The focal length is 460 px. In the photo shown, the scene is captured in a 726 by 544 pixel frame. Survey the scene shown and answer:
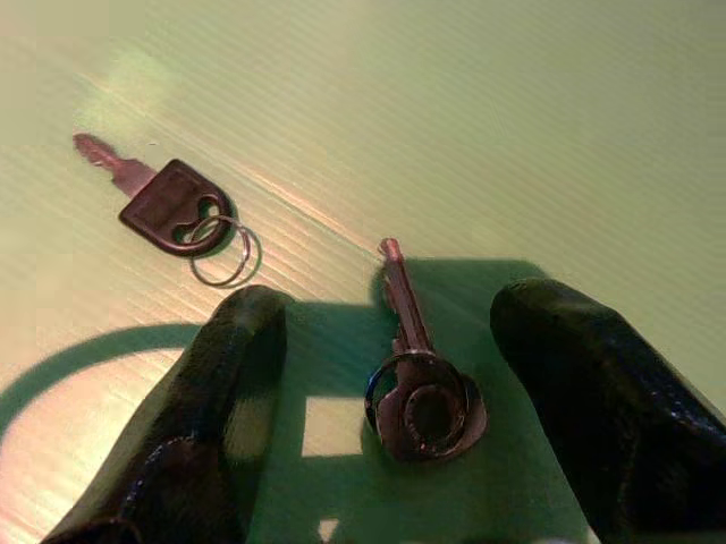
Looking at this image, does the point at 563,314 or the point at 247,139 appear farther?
the point at 247,139

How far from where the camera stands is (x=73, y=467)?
95mm

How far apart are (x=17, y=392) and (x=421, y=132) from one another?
112 millimetres

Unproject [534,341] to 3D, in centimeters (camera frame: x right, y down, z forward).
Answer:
(3.3, 1.4, 8.7)

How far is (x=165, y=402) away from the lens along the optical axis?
0.213 ft

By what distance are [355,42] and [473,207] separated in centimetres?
5.8

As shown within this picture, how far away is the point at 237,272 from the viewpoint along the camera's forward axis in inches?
4.29

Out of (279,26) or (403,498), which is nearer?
(403,498)

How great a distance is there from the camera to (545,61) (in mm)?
134

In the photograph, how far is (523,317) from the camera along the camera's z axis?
92 millimetres

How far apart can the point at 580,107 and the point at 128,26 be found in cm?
12.7

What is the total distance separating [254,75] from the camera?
0.12m

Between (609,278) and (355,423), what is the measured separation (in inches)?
2.95

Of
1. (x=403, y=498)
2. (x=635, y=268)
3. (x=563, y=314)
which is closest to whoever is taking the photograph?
(x=563, y=314)

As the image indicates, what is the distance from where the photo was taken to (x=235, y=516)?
6.7cm

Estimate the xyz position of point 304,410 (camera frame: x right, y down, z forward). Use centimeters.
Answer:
(-1.3, 3.2, 10.3)

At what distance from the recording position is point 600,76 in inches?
5.29

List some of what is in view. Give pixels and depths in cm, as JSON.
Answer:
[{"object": "silver key", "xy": [412, 373], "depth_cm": 10.0}, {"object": "black-headed key", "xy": [170, 204], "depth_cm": 10.7}]
